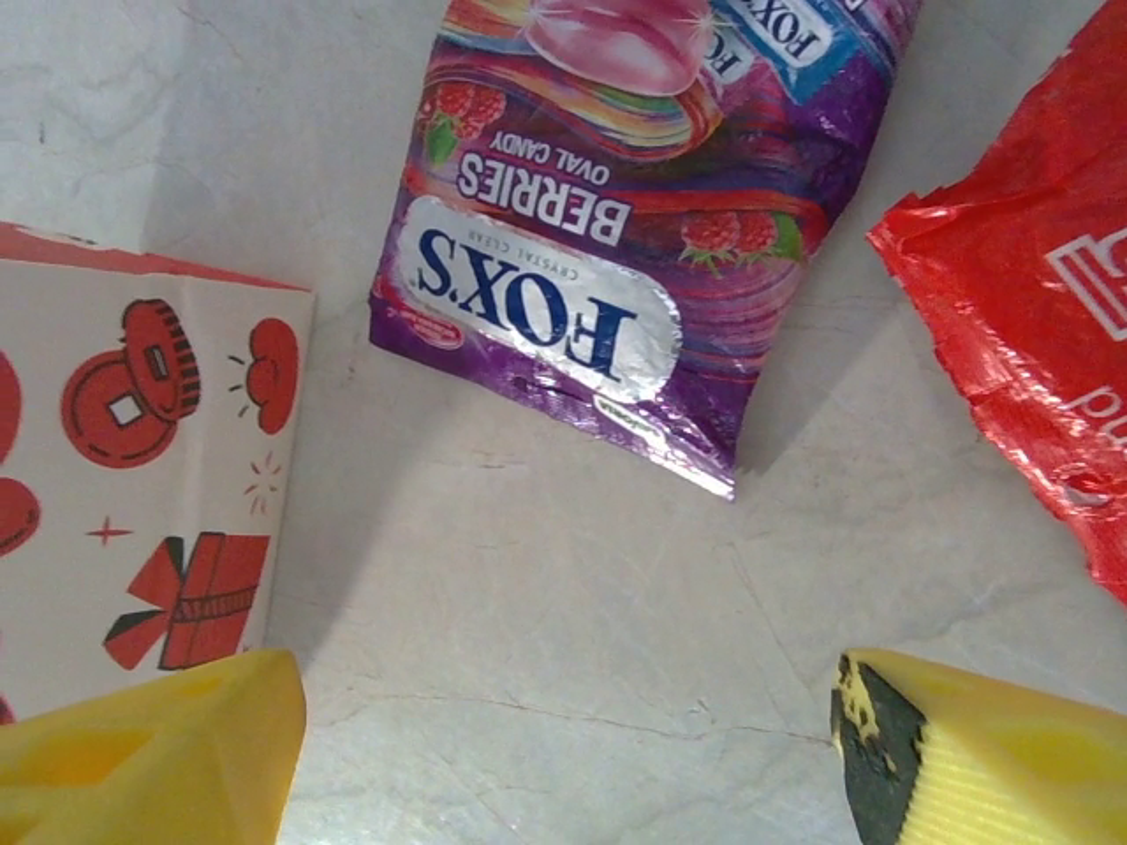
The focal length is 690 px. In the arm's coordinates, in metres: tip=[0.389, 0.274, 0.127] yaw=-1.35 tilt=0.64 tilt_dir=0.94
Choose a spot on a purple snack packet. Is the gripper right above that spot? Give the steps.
Purple snack packet: pixel (617, 231)
Where the gripper would land: (741, 550)
Gap right in the image ≈ -0.021 m
Gap up in the image ≈ 0.084 m
Image right, in the arm's axes = (cos(yaw), sin(yaw)) = (cos(-1.35), sin(-1.35)) = (0.219, -0.976)
Image up, in the arm's axes = (-sin(yaw), cos(yaw)) = (0.976, 0.219)
Move = gap right × image right + gap up × image up = -0.021 × (0.219, -0.976) + 0.084 × (0.976, 0.219) = (0.077, 0.039) m
Goal = tip + move = (0.389, 0.274) + (0.077, 0.039) = (0.466, 0.313) m
Length of the move = √(0.077² + 0.039²) = 0.086 m
Lined up (within 0.02 m)? 0.086 ≥ 0.02, so no
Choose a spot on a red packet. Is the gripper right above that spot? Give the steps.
Red packet: pixel (1038, 354)
Where the gripper would land: (741, 550)
Gap right in the image ≈ 0.062 m
Gap up in the image ≈ 0.047 m
Image right, in the arm's axes = (cos(yaw), sin(yaw)) = (cos(-1.35), sin(-1.35)) = (0.219, -0.976)
Image up, in the arm's axes = (-sin(yaw), cos(yaw)) = (0.976, 0.219)
Move = gap right × image right + gap up × image up = 0.062 × (0.219, -0.976) + 0.047 × (0.976, 0.219) = (0.059, -0.050) m
Goal = tip + move = (0.389, 0.274) + (0.059, -0.050) = (0.448, 0.224) m
Length of the move = √(0.059² + (-0.050)²) = 0.077 m
Lined up (within 0.02 m)? 0.077 ≥ 0.02, so no
